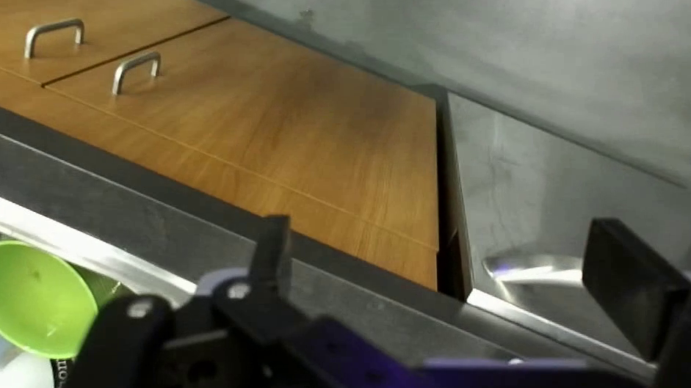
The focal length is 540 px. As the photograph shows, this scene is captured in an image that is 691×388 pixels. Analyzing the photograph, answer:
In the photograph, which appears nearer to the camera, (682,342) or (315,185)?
(682,342)

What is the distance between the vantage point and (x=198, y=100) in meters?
0.686

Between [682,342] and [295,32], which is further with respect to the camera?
[295,32]

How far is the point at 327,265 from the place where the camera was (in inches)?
17.02

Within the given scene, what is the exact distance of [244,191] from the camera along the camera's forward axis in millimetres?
534

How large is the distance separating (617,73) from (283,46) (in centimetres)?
68.2

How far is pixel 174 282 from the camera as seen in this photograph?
1.462ft

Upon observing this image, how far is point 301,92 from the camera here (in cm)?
85.9

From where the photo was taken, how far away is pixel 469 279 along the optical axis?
481 millimetres

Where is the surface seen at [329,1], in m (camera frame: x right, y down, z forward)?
(-0.034, -0.408, 1.127)

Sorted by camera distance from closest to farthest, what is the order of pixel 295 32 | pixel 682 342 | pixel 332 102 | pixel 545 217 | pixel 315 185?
pixel 682 342 → pixel 315 185 → pixel 545 217 → pixel 332 102 → pixel 295 32

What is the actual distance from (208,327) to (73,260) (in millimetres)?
399

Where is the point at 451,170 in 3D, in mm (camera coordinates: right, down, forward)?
(146, -33, 745)

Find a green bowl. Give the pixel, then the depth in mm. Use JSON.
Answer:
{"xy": [34, 297], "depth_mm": 572}

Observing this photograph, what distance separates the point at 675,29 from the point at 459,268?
0.850 metres

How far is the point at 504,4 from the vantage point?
1.080 meters

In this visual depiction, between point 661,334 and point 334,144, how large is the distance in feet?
2.006

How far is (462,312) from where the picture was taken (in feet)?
1.452
